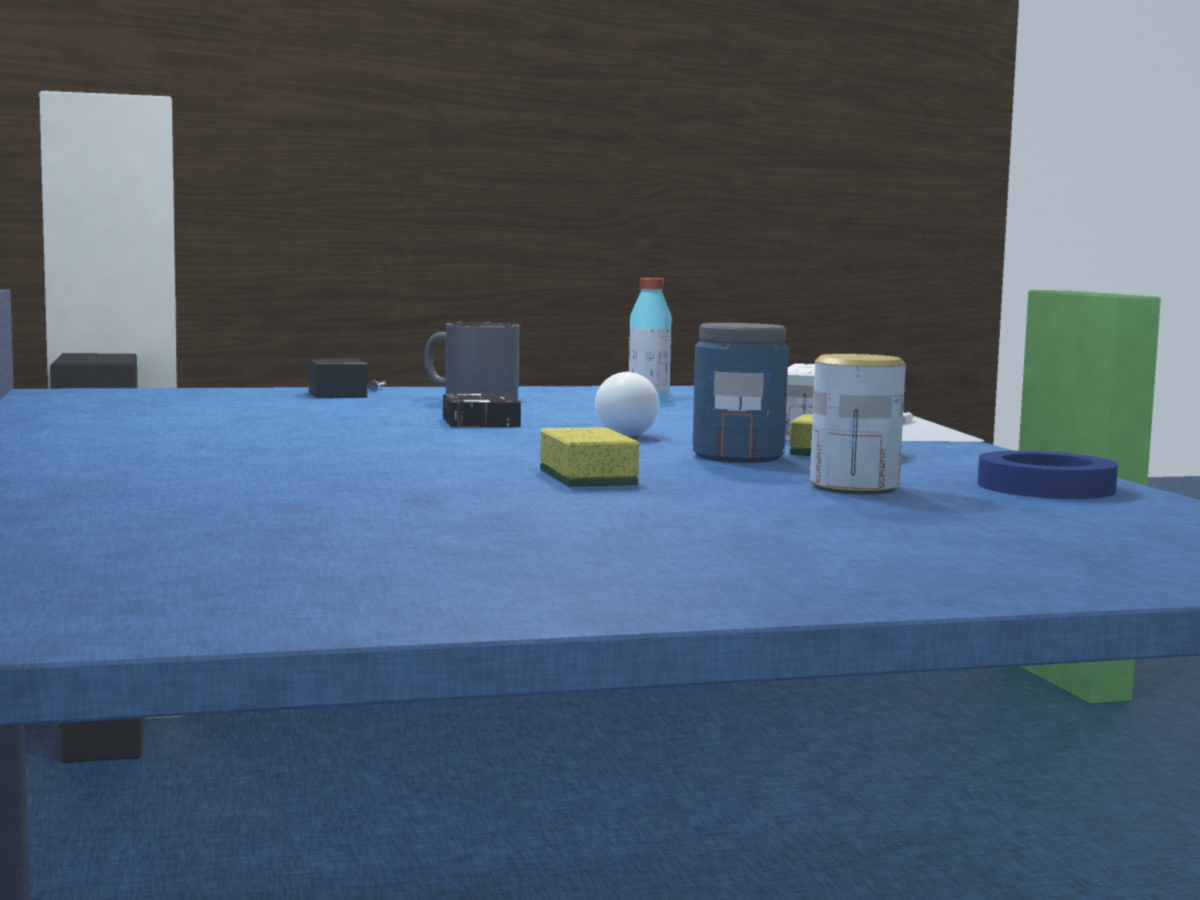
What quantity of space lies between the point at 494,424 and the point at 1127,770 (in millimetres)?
2026

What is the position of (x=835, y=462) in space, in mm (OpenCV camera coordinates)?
(192, 10, 1243)

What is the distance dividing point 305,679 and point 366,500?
429 millimetres

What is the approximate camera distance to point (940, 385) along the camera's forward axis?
6.68 m

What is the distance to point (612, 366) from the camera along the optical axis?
18.073ft

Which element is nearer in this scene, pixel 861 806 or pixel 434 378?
pixel 434 378

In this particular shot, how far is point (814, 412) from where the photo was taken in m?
1.26

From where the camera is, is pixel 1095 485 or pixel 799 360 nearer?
pixel 1095 485

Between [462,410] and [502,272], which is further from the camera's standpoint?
[502,272]

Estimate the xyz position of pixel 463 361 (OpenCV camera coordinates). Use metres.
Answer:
(-0.163, -0.106, 1.818)

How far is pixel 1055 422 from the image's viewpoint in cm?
368.0

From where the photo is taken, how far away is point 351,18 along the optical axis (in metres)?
4.69

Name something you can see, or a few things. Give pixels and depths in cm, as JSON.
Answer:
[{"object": "sponge", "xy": [589, 456], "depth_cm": 125.1}]

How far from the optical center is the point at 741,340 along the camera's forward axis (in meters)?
1.39

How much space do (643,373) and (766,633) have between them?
1.11 meters

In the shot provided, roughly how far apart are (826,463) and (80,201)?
230.7cm

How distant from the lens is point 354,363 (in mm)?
1882

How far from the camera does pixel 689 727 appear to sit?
10.921 feet
